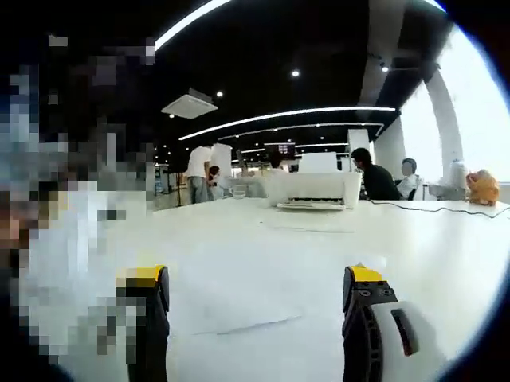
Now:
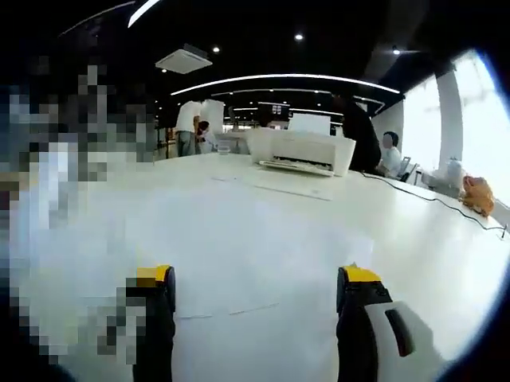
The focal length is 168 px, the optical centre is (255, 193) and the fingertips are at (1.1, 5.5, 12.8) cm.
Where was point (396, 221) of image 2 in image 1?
[408, 239]
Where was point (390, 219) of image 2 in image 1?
[399, 237]
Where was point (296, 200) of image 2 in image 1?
[317, 236]
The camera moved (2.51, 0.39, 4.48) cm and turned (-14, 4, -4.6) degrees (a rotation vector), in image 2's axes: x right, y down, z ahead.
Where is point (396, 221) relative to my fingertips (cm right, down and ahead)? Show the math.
Same point in image 1: (408, 239)
Lens distortion: too large to triangulate
Depth by eye ≈ 22.5 cm
Right of the camera ≈ 25.9 cm
Down from the camera ≈ 5.2 cm
Offset = (right, down, depth) - fingertips = (25.9, 5.2, 22.5) - (1.1, 5.5, 12.8) = (24.8, -0.3, 9.7) cm
If I closed now, would that point be between the fingertips? no
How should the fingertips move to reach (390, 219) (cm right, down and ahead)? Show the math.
Same point in image 1: (399, 237)
Lens distortion: too large to triangulate
Depth by eye ≈ 23.6 cm
Right of the camera ≈ 25.0 cm
Down from the camera ≈ 4.8 cm
Offset = (right, down, depth) - fingertips = (25.0, 4.8, 23.6) - (1.1, 5.5, 12.8) = (23.9, -0.7, 10.8) cm
If I closed now, would that point be between the fingertips? no
